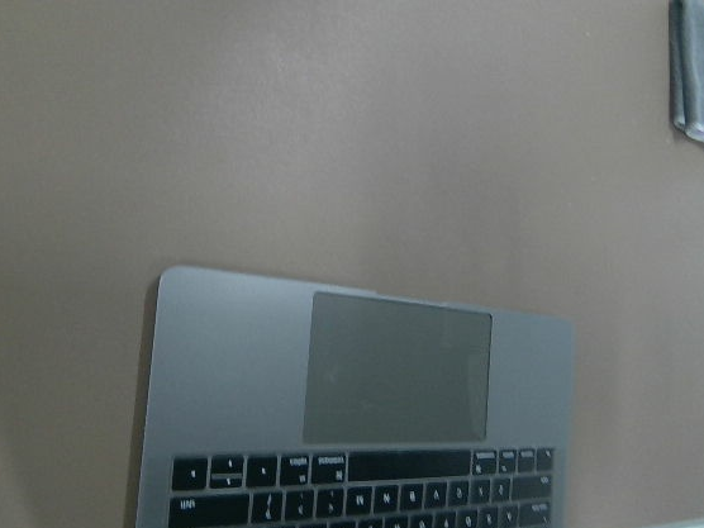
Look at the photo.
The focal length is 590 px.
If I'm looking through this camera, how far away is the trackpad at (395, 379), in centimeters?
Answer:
35.7 cm.
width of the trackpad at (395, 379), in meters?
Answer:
0.086 m.
